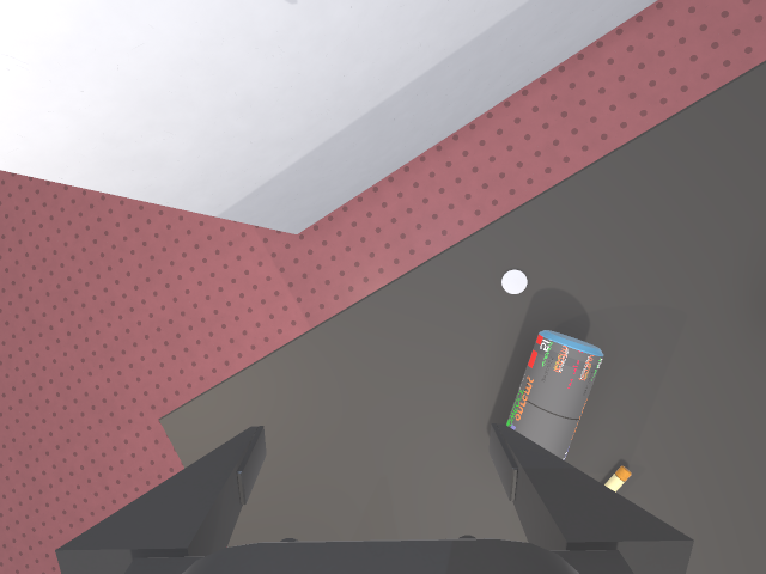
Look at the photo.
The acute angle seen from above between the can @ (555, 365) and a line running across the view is 73°.
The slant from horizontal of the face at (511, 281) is 0°.
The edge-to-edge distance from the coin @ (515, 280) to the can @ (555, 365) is 0.040 m.
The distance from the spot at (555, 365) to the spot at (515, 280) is 0.087 m.
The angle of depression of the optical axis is 79°.
